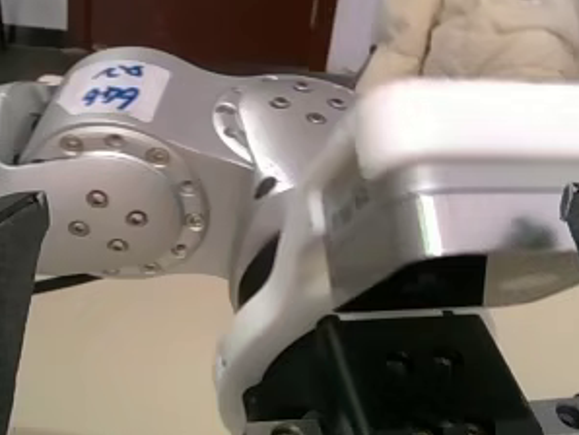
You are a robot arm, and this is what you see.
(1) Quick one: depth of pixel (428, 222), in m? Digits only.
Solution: 0.114
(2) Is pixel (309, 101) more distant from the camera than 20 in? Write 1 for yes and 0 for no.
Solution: 0
